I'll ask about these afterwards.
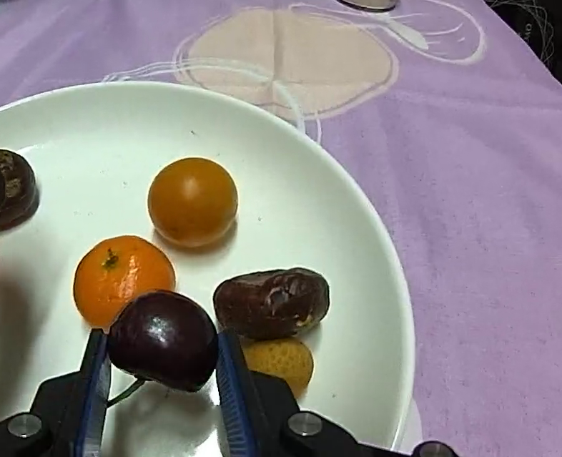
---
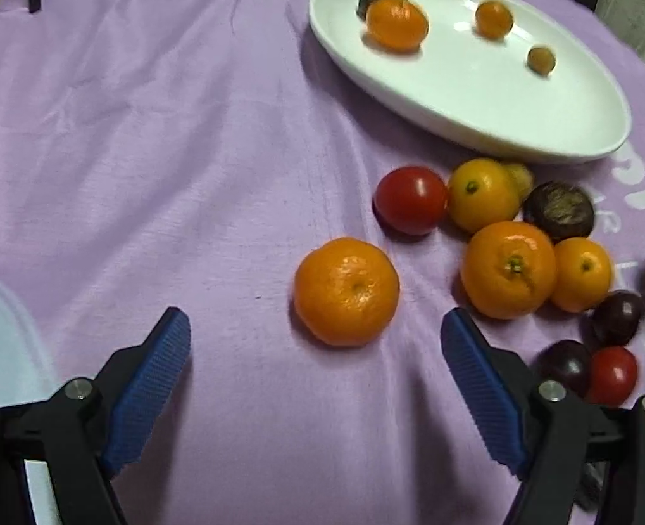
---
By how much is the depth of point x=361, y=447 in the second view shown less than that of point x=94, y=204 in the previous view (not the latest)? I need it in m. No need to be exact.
0.07 m
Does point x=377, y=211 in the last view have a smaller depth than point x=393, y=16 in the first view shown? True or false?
True
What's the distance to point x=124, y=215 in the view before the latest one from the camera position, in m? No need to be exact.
0.19 m
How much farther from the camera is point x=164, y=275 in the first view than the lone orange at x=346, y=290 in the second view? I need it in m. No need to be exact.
0.02 m
